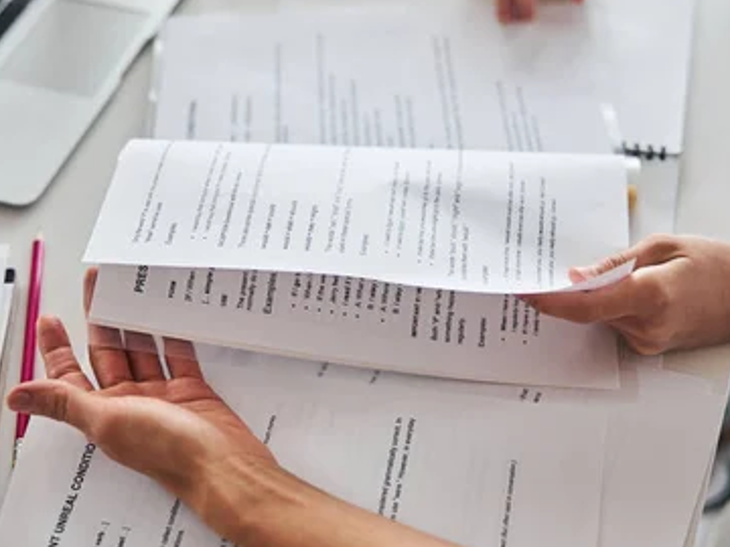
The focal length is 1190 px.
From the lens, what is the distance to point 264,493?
2.09 ft

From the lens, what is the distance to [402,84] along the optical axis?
0.90m

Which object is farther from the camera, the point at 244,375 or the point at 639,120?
the point at 639,120

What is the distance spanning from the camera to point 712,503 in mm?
1386

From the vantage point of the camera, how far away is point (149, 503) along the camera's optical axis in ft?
2.14

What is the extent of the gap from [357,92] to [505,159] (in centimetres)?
15

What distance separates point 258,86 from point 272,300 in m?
0.24

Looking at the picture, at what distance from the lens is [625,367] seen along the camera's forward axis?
72cm

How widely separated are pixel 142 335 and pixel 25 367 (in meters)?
0.08

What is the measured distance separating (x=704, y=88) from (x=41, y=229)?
1.66 feet

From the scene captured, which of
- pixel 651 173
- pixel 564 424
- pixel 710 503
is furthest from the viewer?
pixel 710 503

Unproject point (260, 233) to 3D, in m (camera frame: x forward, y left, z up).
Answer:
(0.73, 0.06, 0.02)

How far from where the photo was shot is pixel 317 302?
72 cm

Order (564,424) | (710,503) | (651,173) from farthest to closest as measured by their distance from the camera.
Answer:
(710,503) > (651,173) > (564,424)

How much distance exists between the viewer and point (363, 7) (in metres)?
0.98

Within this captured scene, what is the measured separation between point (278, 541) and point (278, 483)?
0.04 m

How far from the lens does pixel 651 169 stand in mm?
850

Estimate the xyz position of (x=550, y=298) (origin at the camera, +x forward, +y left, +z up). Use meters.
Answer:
(0.71, -0.11, -0.02)

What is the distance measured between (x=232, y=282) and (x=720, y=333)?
0.30m

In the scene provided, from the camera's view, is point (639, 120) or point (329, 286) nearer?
point (329, 286)

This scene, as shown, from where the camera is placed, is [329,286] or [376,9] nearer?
[329,286]

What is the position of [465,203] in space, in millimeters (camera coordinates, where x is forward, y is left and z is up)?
(760, -64, 45)

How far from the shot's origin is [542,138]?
2.82 ft
